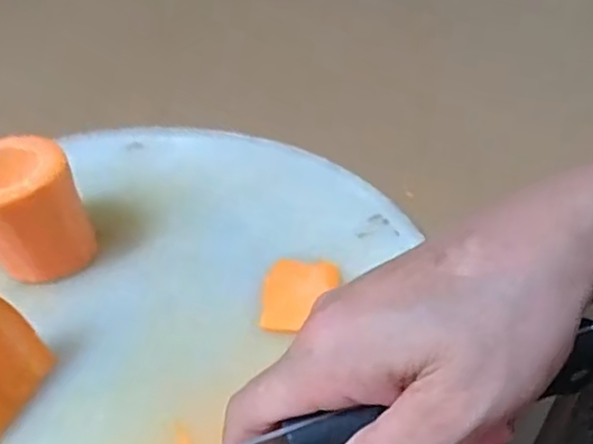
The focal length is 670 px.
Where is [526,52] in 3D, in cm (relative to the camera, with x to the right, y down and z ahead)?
(25.3, -18.5, 71.8)

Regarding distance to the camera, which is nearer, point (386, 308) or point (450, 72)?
point (386, 308)

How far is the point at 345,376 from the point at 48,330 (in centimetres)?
20.4

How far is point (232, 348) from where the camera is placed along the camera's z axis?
0.314 m

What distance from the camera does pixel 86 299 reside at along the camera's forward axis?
351 millimetres

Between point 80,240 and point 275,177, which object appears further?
point 275,177

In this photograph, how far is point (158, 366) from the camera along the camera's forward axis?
1.025 ft

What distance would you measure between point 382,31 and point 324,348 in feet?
1.992

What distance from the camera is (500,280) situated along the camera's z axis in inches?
6.60

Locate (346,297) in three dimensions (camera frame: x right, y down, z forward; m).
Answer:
(0.014, 0.021, 0.183)

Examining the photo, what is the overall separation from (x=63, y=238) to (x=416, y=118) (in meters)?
0.558

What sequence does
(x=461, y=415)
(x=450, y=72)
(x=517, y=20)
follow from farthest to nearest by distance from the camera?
(x=450, y=72)
(x=517, y=20)
(x=461, y=415)

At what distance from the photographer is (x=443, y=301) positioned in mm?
168

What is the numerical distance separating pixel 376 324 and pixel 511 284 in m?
0.037

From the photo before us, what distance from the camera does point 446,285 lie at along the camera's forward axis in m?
0.172

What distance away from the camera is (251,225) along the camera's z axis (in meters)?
0.378

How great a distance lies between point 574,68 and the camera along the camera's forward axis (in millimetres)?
707

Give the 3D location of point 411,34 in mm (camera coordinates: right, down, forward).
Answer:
(126, -196, 720)

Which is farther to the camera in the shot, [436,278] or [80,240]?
[80,240]

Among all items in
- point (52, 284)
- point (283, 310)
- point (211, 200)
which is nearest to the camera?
point (283, 310)

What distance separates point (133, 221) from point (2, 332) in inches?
4.34

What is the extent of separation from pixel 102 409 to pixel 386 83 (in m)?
0.580

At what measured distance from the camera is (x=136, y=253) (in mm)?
374
